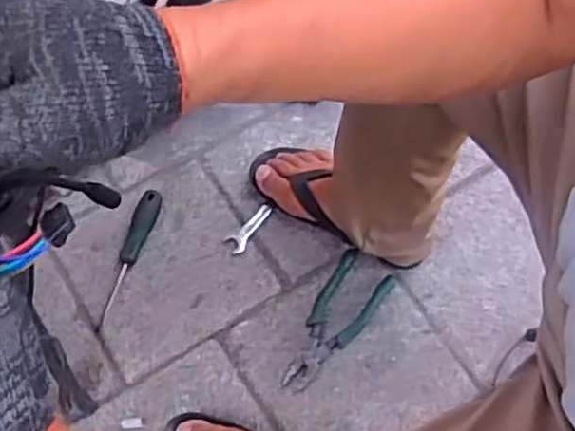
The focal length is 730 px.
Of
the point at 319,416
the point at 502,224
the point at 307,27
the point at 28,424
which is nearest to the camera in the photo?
the point at 28,424

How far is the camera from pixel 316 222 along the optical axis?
1.004 meters

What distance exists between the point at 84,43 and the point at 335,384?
0.723 m

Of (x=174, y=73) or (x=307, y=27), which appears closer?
(x=174, y=73)

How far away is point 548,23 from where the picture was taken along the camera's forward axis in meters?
0.394

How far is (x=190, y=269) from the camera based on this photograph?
99.5cm

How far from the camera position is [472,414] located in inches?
20.77

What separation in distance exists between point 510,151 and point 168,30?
41.9 cm

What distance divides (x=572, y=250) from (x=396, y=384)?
0.512 metres

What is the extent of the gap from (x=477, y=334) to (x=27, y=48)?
805 mm

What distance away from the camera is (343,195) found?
870mm

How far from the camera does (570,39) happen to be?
40.2cm

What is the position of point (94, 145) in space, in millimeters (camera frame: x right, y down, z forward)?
(-82, -30, 303)

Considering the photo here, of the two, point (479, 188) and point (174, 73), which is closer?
point (174, 73)

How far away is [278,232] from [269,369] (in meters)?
0.190

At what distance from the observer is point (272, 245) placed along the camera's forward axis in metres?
1.005

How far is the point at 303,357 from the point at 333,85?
619mm

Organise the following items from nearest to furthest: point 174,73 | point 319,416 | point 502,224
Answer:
point 174,73 < point 319,416 < point 502,224

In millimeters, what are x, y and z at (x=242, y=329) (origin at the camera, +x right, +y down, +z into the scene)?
(-59, 152, 962)

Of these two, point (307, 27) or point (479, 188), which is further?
point (479, 188)

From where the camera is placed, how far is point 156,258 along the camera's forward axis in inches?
39.30

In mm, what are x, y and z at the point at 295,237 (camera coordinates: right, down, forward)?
(10, 31, 1008)

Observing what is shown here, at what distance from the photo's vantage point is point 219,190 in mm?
1037
